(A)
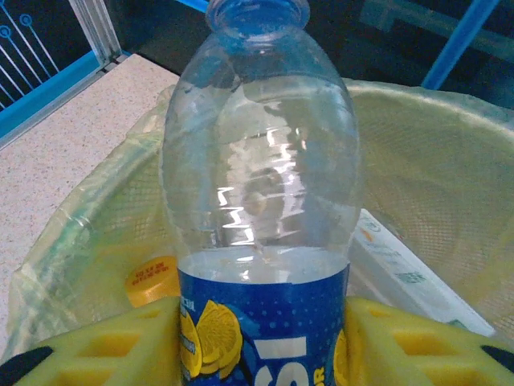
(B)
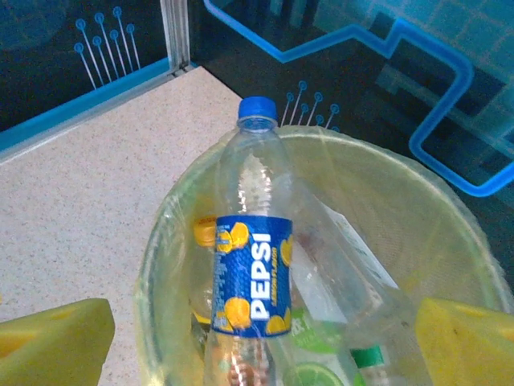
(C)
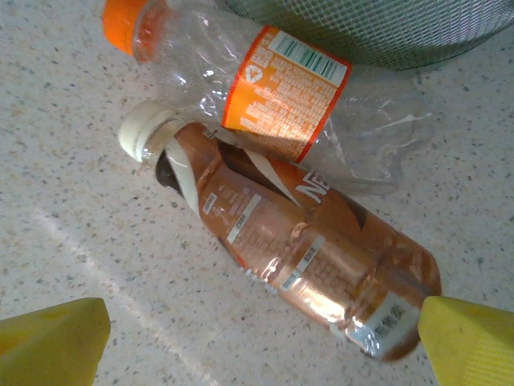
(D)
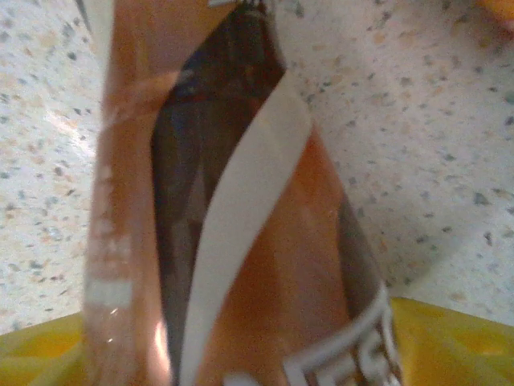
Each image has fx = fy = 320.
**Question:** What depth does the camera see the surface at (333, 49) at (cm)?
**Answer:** 7.9 cm.

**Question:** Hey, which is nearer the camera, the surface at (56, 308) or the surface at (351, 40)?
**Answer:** The surface at (351, 40).

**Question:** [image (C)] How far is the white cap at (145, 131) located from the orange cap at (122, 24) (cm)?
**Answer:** 4.8 cm.

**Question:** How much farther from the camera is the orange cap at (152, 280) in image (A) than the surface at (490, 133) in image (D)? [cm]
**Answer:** 6.6 cm.

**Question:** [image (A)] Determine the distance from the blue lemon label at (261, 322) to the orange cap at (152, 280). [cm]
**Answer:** 9.1 cm.

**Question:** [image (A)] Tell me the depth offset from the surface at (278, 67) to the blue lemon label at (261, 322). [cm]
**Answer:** -3.2 cm.

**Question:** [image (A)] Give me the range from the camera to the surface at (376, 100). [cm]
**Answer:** 16.8 cm.

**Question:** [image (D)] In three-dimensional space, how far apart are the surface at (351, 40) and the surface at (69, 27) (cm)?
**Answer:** 7.4 cm.

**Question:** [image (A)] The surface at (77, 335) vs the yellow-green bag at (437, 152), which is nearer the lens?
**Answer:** The surface at (77, 335).

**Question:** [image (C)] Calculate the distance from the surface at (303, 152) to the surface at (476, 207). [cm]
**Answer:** 12.1 cm.

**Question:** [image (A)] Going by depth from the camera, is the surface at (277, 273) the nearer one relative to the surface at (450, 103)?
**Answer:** Yep.

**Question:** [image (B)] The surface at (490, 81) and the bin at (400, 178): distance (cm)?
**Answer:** 18.0 cm.

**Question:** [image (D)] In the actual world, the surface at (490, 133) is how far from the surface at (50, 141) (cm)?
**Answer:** 12.1 cm.

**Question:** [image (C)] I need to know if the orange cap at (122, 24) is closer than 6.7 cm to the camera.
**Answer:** Nope.

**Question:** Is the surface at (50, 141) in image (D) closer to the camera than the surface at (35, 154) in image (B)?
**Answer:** Yep.

